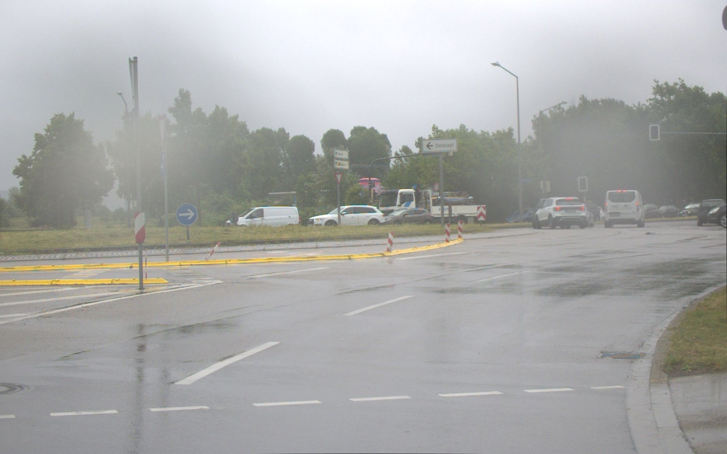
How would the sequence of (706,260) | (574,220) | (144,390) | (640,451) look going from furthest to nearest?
(574,220), (144,390), (706,260), (640,451)

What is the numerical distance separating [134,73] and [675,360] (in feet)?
39.4

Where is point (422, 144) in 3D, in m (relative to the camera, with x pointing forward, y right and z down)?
(45.78, 2.17, -2.75)

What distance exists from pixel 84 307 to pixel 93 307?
14cm

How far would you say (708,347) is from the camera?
11963mm

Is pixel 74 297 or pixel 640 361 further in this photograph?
pixel 74 297

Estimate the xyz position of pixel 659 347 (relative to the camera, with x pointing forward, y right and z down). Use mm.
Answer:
(13064, 3000, 1248)

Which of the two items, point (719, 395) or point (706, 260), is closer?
point (706, 260)

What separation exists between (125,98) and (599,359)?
10.8 metres

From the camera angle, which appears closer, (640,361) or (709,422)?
(709,422)

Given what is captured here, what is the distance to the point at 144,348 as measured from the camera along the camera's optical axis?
20.9 meters

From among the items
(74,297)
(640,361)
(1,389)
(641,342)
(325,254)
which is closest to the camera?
(1,389)

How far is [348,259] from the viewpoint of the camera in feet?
95.1

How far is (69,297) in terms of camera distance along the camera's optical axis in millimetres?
20676

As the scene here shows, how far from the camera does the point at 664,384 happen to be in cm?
1059

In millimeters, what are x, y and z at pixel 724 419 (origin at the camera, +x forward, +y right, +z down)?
(8869, 2488, 1337)

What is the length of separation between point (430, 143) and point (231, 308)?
28.9 metres

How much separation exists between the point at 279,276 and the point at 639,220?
4920 cm

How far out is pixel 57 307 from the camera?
17.6m

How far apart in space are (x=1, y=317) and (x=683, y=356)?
8.74 metres

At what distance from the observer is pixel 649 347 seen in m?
13.1

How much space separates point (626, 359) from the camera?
12422mm

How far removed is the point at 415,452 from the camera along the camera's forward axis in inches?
303
